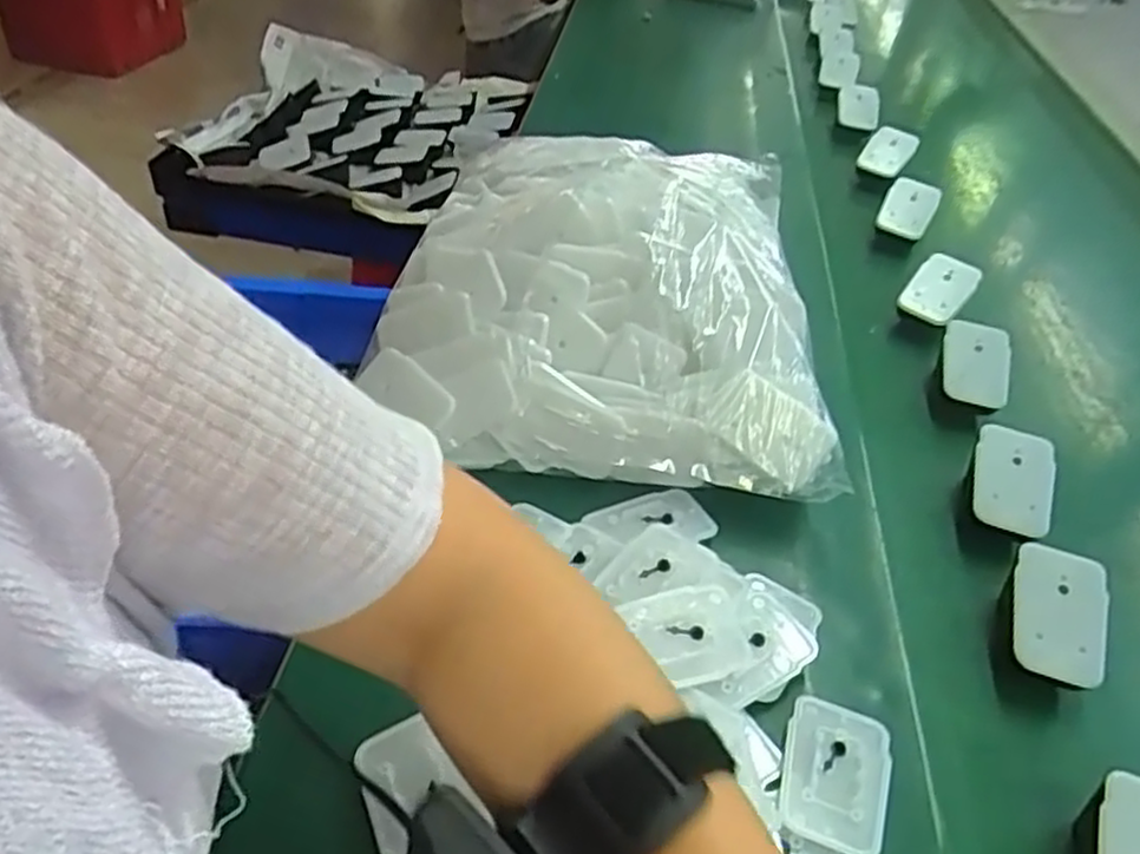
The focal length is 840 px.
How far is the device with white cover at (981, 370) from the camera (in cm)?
57.2
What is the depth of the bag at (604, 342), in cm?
56.7
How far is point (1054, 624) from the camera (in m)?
0.415
